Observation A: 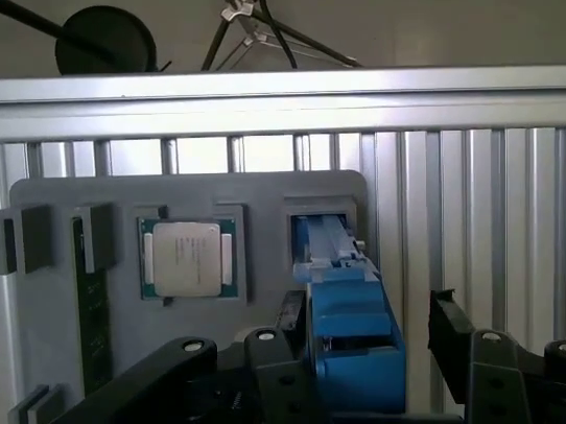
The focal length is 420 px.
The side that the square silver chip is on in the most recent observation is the left.
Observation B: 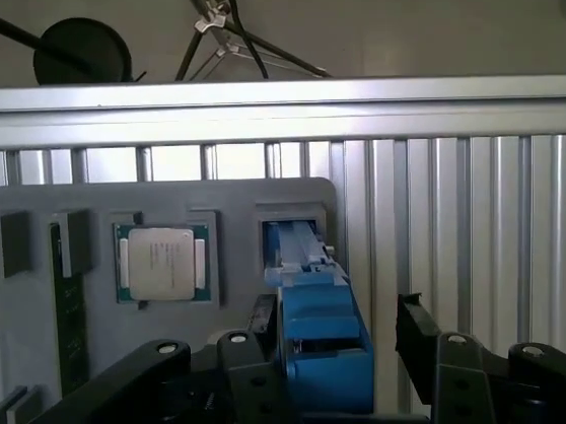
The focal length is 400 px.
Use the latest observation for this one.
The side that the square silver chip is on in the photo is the left.
